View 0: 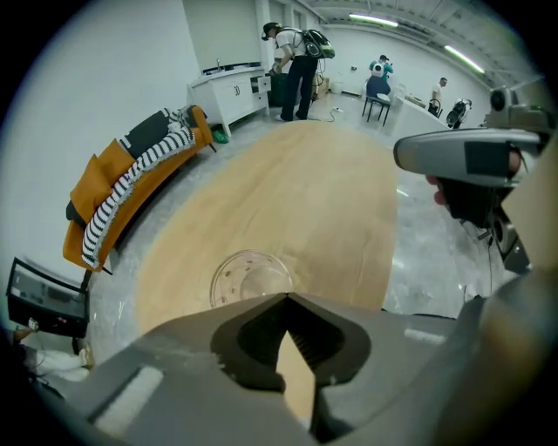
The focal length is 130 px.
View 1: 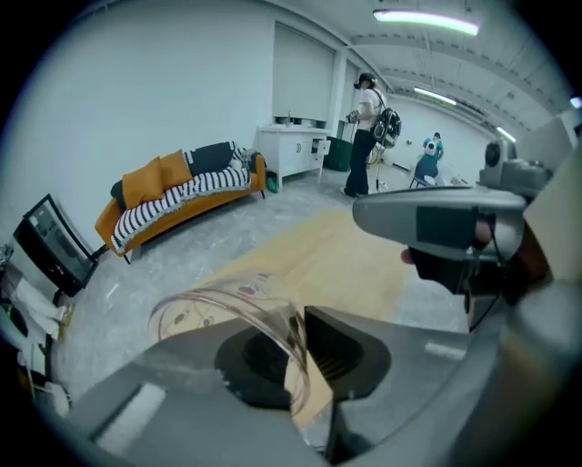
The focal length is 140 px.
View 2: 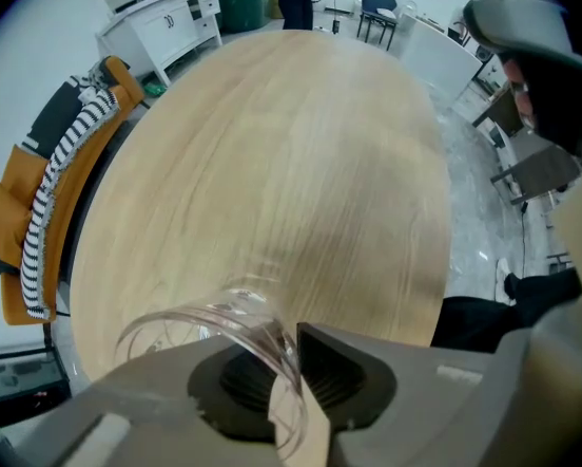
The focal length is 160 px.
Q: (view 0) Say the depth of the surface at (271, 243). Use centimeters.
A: 23.2 centimetres
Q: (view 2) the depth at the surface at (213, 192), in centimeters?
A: 14.1 centimetres
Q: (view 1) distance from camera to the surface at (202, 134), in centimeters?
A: 114.1 centimetres
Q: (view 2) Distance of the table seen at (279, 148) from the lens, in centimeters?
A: 15.3 centimetres
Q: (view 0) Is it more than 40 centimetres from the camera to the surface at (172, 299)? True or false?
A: False
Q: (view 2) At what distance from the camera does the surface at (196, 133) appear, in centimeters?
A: 15.6 centimetres
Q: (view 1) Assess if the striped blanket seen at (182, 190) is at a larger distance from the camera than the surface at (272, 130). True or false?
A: False
